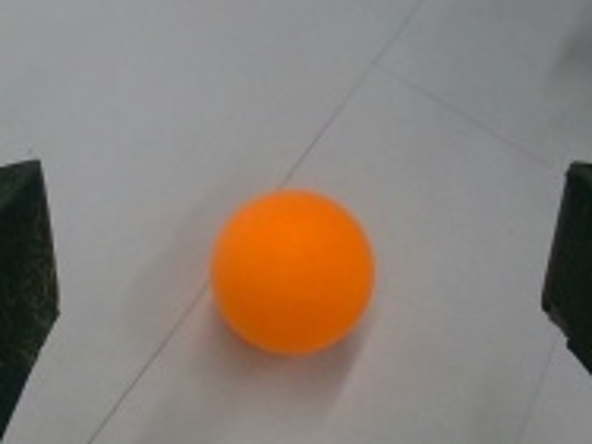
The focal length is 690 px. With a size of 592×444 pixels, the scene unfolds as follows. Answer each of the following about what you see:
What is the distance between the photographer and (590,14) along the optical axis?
290mm

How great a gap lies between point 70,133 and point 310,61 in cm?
8.6

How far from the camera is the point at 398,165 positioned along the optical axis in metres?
0.223

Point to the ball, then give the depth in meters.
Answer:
[294,272], 0.152 meters

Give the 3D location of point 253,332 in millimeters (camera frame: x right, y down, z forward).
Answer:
(-10, 26, 159)

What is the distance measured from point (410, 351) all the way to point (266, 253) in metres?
0.060

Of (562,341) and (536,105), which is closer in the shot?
(562,341)

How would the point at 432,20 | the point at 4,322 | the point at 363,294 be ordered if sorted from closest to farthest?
the point at 4,322 → the point at 363,294 → the point at 432,20

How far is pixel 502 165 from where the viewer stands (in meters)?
0.234

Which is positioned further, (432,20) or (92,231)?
(432,20)

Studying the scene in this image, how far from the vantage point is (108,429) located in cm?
15.8

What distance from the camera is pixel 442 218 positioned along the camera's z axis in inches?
8.50

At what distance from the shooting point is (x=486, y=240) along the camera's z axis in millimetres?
215

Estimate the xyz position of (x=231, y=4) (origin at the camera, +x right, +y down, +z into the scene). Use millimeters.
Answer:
(-23, -76, 245)

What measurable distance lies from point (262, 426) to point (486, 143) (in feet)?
0.417

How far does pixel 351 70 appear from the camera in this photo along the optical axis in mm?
241

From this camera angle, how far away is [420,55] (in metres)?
0.254

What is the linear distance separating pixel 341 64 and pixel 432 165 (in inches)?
1.91
